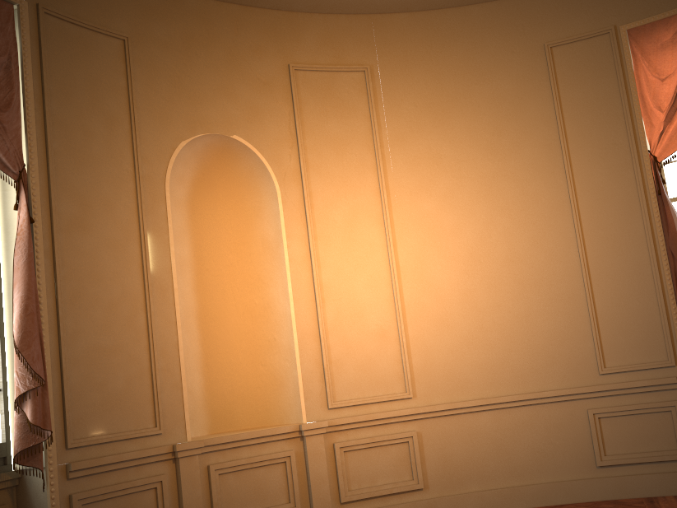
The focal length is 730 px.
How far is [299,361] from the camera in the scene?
220 inches

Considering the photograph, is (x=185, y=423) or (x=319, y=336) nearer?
(x=185, y=423)

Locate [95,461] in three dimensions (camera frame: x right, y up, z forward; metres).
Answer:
(-1.46, -1.25, 4.39)

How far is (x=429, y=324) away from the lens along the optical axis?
19.5 feet

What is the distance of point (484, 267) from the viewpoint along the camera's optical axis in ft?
19.8

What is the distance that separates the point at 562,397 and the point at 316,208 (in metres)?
2.49

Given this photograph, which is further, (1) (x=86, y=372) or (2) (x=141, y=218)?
(2) (x=141, y=218)

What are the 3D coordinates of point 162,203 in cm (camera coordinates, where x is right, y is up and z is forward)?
(-125, 35, 522)

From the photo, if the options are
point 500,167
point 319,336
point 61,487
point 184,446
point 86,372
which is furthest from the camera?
point 500,167

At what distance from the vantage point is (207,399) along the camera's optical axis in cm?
561

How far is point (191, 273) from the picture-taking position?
574cm

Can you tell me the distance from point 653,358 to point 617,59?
245 centimetres

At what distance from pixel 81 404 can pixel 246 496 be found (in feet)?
4.59

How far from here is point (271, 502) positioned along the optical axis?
17.2 feet

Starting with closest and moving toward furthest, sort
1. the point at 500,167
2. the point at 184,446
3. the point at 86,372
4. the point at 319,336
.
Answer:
the point at 86,372
the point at 184,446
the point at 319,336
the point at 500,167

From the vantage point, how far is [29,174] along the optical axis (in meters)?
4.47

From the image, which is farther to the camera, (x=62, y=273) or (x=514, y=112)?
(x=514, y=112)

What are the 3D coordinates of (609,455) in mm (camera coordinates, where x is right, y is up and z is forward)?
(2140, -1588, 5658)

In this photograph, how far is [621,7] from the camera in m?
6.06

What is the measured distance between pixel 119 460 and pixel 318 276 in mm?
2070

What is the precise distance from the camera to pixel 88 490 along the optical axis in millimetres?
4365

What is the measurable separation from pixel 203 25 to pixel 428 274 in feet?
8.74

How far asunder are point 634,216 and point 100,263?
4084 millimetres
